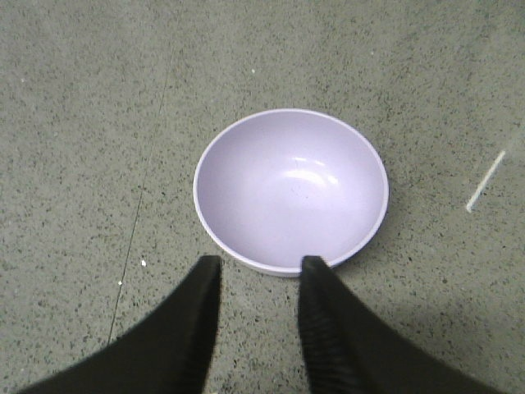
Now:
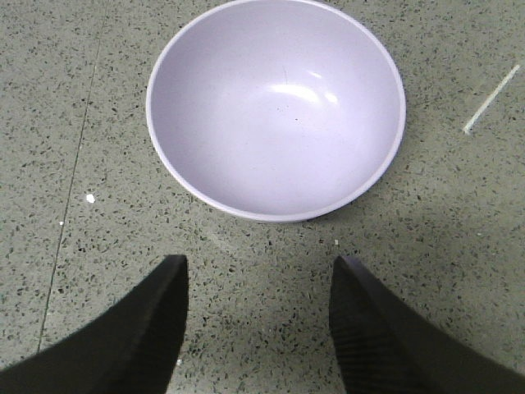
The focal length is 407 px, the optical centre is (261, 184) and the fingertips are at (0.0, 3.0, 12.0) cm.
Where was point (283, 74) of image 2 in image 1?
[295, 163]
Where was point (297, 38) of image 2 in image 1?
[304, 137]
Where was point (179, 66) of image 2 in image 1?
[217, 159]
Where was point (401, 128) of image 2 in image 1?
[385, 201]
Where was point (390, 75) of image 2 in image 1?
[375, 162]
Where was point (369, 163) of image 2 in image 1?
[363, 229]
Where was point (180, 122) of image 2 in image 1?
[217, 200]
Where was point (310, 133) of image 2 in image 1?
[317, 207]
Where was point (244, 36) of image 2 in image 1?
[264, 137]
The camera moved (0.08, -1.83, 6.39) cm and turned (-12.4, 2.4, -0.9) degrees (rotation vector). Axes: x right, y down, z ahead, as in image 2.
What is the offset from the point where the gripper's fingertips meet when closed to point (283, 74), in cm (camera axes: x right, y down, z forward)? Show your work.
In image 1: (295, 163)
Lens distortion: small
With the camera's turn undone = (295, 163) rotated by (12.4, -2.4, 0.9) degrees = (280, 73)
Parallax in x = 280 − 283 = -3 px, too small to triangulate
Depth by eye ≈ 26.3 cm
Right of the camera = (x − centre x) × depth ÷ focal length = (283 − 261) × 26.3 ÷ 407 = 1.4 cm
Down from the camera = (y − centre y) × depth ÷ focal length = (74 − 184) × 26.3 ÷ 407 = -7.1 cm
Offset = (right, down, depth) − fingertips = (1.4, -7.1, 26.3) − (0.0, 3.0, 12.0) = (1.4, -10.1, 14.3) cm
Between the fingers? no
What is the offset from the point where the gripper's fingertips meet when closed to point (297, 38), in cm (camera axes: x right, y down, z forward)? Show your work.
In image 1: (304, 137)
Lens distortion: small
With the camera's turn undone = (304, 137) rotated by (12.4, -2.4, 0.9) degrees = (290, 45)
Parallax in x = 290 − 297 = -7 px, too small to triangulate
Depth by eye ≈ 25.0 cm
Right of the camera = (x − centre x) × depth ÷ focal length = (297 − 261) × 25.0 ÷ 407 = 2.2 cm
Down from the camera = (y − centre y) × depth ÷ focal length = (38 − 184) × 25.0 ÷ 407 = -9.0 cm
Offset = (right, down, depth) − fingertips = (2.2, -9.0, 25.0) − (0.0, 3.0, 12.0) = (2.2, -12.0, 13.0) cm
Between the fingers? no
